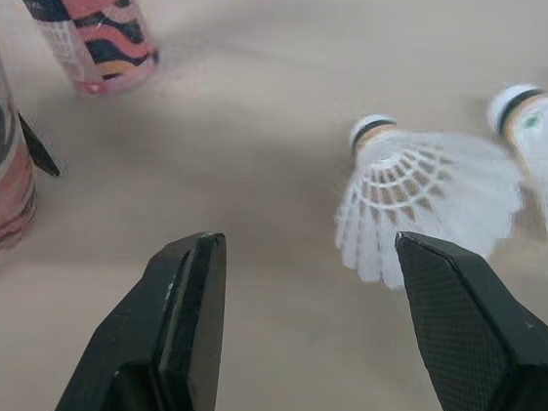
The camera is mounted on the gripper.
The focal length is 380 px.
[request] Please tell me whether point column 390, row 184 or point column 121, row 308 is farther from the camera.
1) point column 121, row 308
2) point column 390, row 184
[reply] 2
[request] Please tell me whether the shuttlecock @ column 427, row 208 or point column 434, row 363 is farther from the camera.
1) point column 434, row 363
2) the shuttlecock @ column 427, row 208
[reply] 2
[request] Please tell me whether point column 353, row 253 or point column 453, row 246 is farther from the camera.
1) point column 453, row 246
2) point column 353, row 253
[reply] 2
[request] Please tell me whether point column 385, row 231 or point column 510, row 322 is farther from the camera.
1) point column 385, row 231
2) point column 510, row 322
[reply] 1
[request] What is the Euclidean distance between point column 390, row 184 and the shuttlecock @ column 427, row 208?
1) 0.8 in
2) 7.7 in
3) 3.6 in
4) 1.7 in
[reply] 1
